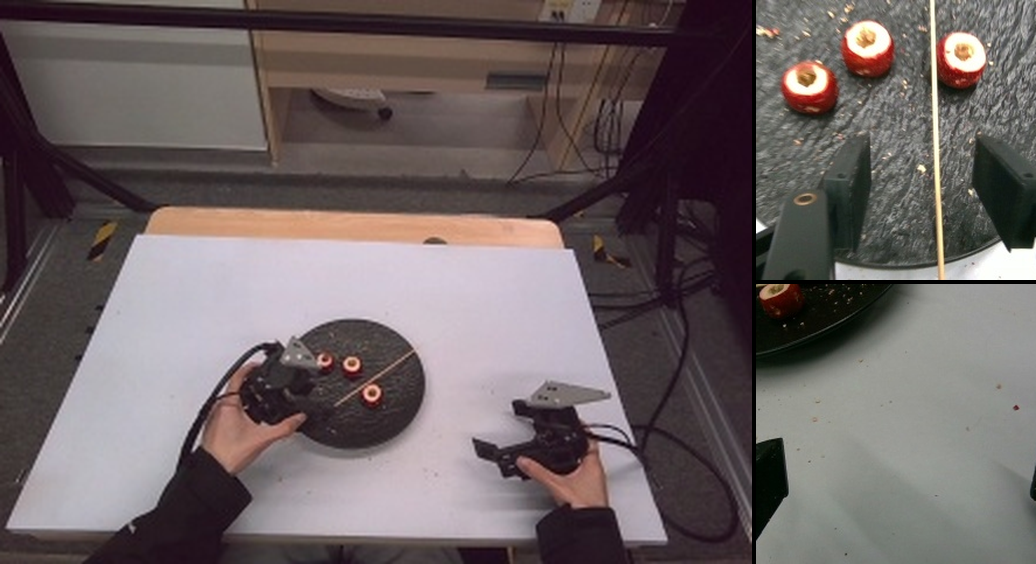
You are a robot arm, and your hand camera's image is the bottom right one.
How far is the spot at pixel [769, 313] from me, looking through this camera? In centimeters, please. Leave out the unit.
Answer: 18.4
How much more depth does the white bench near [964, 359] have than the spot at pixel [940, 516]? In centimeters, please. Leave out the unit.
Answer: 4.5
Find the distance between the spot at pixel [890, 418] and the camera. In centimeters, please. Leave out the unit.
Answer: 13.6
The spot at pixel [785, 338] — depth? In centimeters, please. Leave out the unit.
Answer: 16.0
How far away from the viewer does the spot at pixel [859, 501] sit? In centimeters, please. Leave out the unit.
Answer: 11.4
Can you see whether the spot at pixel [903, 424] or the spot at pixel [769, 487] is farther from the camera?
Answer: spot at pixel [903, 424]
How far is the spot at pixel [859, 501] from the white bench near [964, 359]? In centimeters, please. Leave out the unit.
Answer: 9.9
